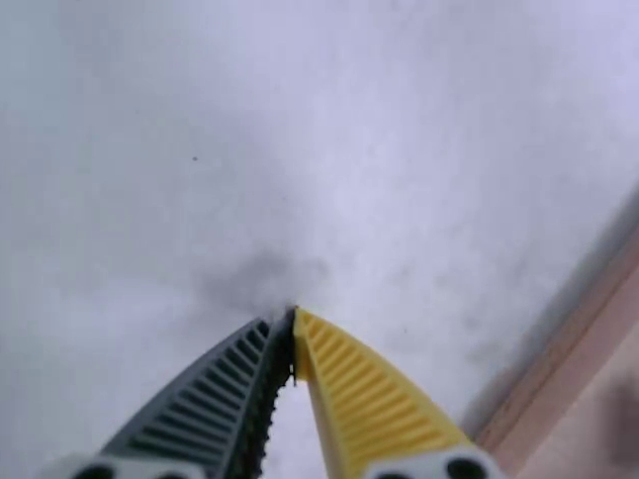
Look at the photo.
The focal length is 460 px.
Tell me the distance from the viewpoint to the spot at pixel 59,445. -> approximately 13.3 cm
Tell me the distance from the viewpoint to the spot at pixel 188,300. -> approximately 12.6 cm
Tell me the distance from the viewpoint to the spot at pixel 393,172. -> approximately 12.0 cm
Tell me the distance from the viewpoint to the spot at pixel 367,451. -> approximately 8.2 cm
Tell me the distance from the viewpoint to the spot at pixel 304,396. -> approximately 13.1 cm
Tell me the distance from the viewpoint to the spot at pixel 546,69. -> approximately 11.6 cm
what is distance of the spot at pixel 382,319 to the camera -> approximately 12.7 cm
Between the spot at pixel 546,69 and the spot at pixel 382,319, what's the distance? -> approximately 7.7 cm
